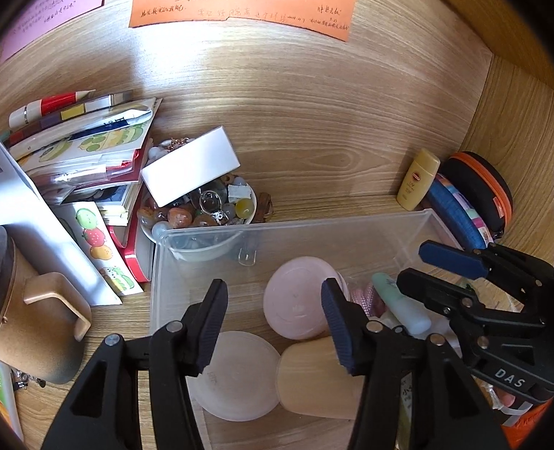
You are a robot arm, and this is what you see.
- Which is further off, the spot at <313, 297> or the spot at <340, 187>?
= spot at <340, 187>
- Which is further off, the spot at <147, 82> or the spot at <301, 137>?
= spot at <301, 137>
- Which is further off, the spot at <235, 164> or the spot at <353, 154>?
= spot at <353, 154>
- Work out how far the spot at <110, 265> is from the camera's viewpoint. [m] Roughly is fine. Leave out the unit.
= 0.13
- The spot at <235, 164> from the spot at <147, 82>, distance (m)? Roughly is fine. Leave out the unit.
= 0.12
